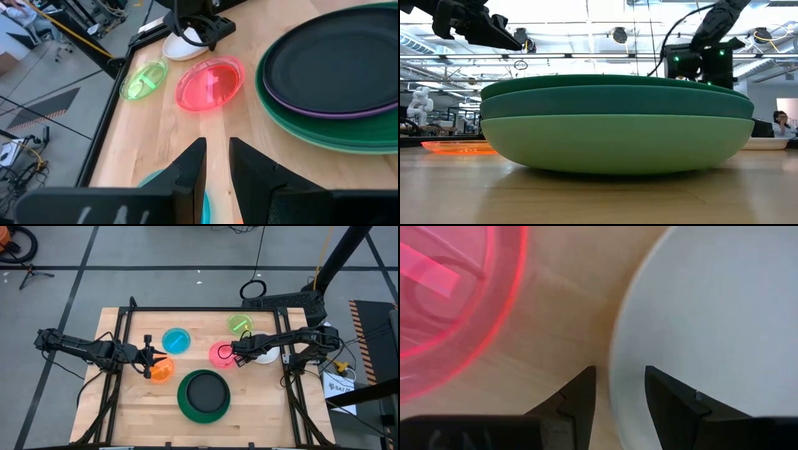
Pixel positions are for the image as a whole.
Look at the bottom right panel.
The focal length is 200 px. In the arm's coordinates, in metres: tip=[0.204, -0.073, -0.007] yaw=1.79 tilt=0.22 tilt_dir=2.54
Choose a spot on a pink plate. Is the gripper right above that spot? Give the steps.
Pink plate: at (443, 294)
Going straight down, the gripper lands at: (618, 373)
Offset right in the image ≈ -0.077 m
Offset up in the image ≈ 0.042 m
Image right, in the arm's axes = (cos(yaw), sin(yaw)) = (cos(1.79), sin(1.79)) = (-0.217, 0.976)
Image up, in the arm's axes = (-sin(yaw), cos(yaw)) = (-0.976, -0.217)
Move = offset right × image right + offset up × image up = -0.077 × (-0.217, 0.976) + 0.042 × (-0.976, -0.217) = (-0.024, -0.084) m
Target = tip + move = (0.204, -0.073) + (-0.024, -0.084) = (0.180, -0.157) m
Distance to move = √((-0.024)² + (-0.084)²) = 0.087 m
Lined up (within 0.02 m)? 0.087 ≥ 0.02, so no
